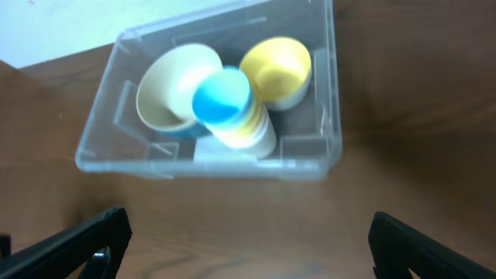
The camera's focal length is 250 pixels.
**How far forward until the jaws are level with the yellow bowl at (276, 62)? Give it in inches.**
15.1 inches

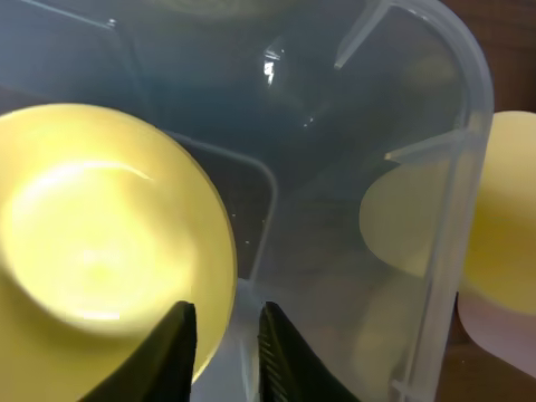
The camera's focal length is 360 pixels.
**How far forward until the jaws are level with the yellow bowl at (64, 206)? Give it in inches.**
2.2 inches

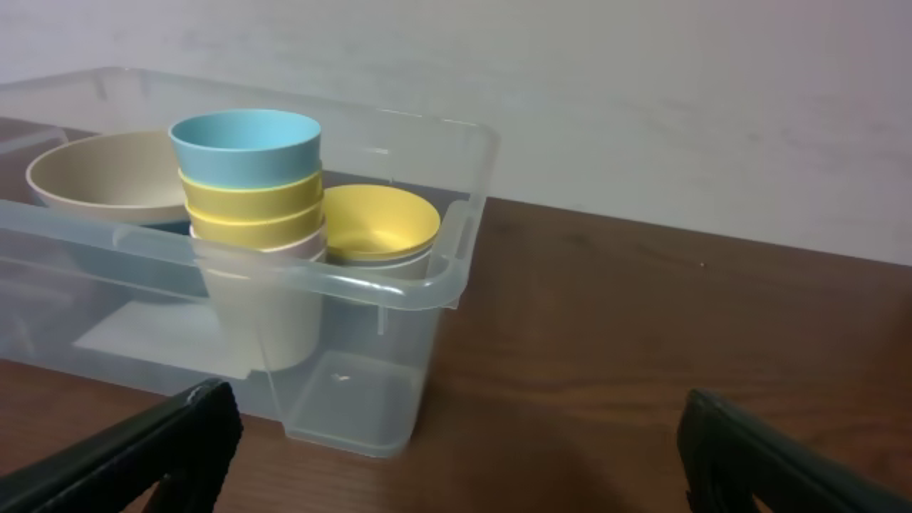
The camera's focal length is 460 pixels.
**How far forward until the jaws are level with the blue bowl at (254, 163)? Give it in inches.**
5.7 inches

